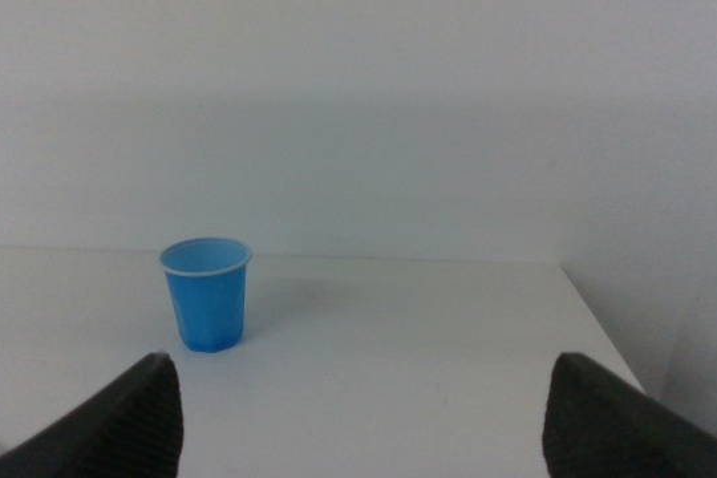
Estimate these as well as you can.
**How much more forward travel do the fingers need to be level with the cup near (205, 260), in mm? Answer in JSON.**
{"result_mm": 370}

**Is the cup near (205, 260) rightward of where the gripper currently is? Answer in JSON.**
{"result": false}

